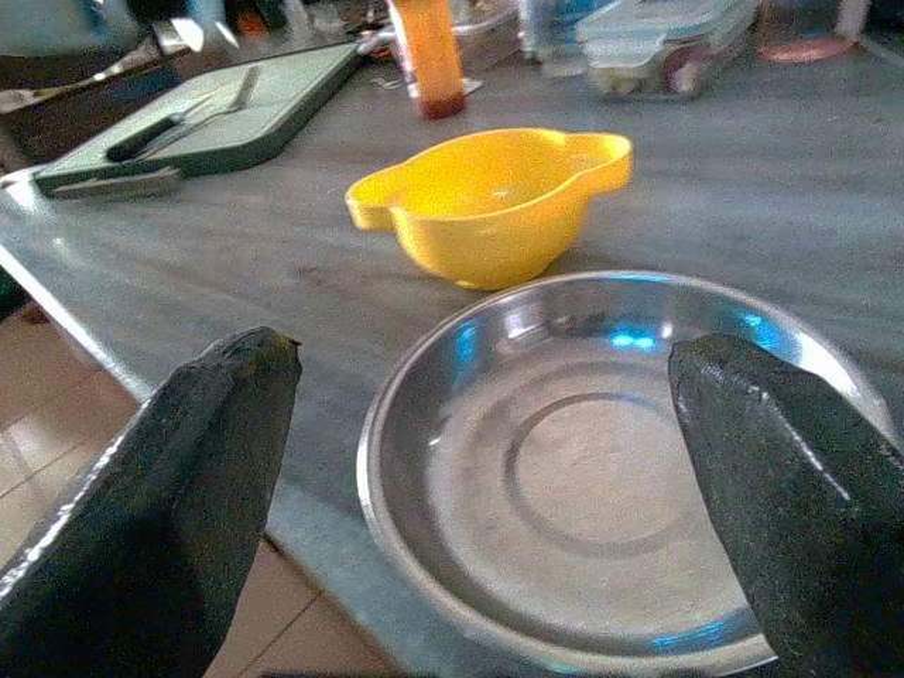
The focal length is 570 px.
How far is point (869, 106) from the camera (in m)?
0.363
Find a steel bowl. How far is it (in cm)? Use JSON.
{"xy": [528, 490], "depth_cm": 19.4}
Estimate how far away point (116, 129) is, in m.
0.719
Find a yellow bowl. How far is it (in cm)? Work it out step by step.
Pixel: (482, 236)
Edge pixels: (398, 233), (631, 175)
Size in pixels = sqrt((631 - 398)^2 + (233 - 175)^2) = 240 px
Real size ≈ 11.4 cm
Distance from the camera = focal length * real size / size in pixels = 570 * 11.4 / 240 = 27.1 cm
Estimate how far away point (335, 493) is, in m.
0.216
